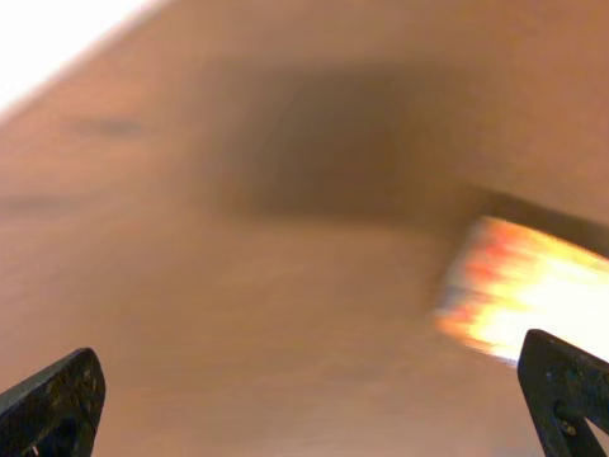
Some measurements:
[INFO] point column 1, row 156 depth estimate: 0.293 m
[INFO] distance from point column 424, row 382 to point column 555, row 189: 0.116 m
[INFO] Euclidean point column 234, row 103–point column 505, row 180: 0.165 m
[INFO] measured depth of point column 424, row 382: 0.202 m
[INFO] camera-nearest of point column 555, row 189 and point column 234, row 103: point column 555, row 189
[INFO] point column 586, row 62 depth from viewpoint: 0.216 m
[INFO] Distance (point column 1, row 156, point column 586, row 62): 0.378 m
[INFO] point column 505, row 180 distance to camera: 0.213 m
